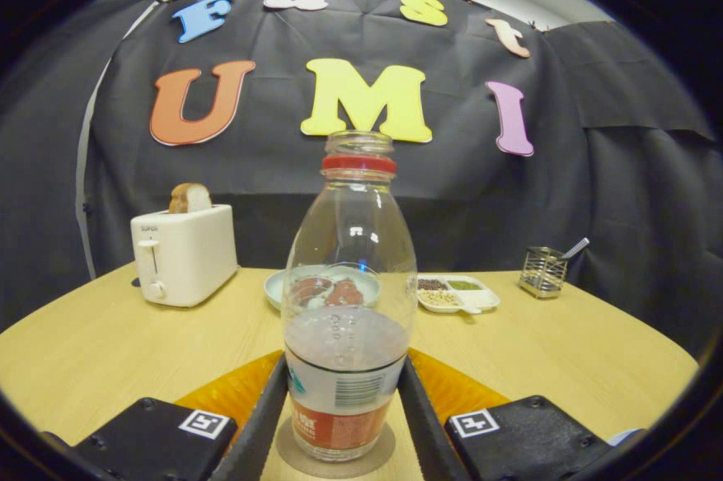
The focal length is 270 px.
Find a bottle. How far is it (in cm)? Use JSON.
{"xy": [350, 285], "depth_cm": 10.2}
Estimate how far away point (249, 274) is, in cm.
57.2
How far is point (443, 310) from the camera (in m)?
0.412
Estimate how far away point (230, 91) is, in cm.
55.6
